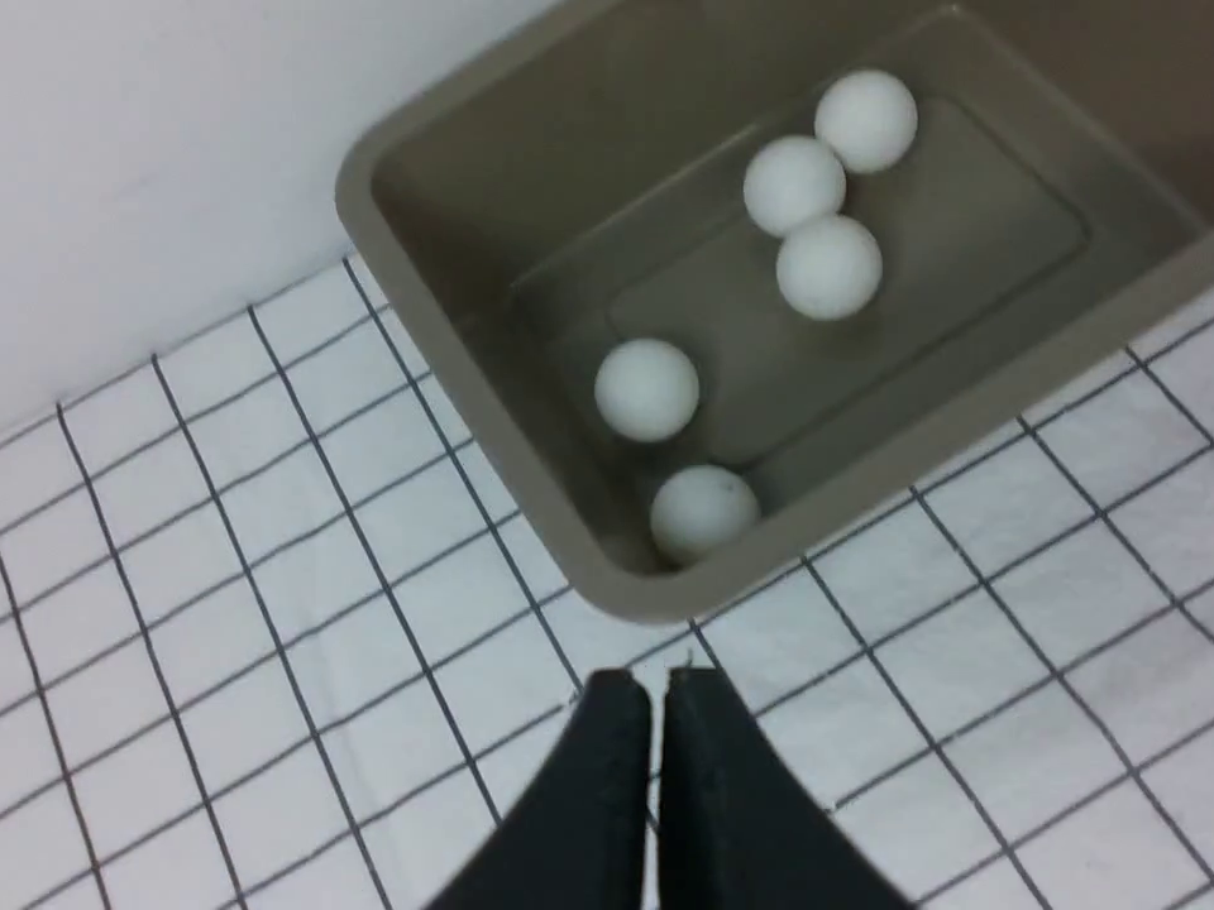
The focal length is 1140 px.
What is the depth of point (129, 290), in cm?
47.6
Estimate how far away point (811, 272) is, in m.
0.42
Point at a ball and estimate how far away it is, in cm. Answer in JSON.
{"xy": [796, 181], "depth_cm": 43.0}
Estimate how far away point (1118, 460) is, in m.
0.41
